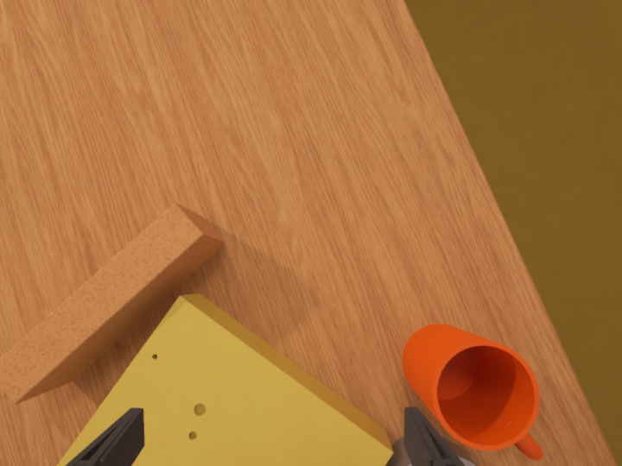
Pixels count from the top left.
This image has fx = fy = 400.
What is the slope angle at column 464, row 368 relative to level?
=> Approx. 0 degrees.
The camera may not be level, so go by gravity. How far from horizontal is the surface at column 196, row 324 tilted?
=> Approx. 0 degrees.
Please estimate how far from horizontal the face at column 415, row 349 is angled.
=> Approx. 90 degrees.
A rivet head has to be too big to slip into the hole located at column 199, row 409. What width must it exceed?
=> Approx. 0.9cm.
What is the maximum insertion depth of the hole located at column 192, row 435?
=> Approx. 0.5cm.
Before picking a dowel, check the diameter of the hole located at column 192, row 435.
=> Approx. 0.6cm.
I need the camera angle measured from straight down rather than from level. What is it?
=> Approx. 7 degrees.
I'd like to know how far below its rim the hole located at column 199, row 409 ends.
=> Approx. 0.6cm.
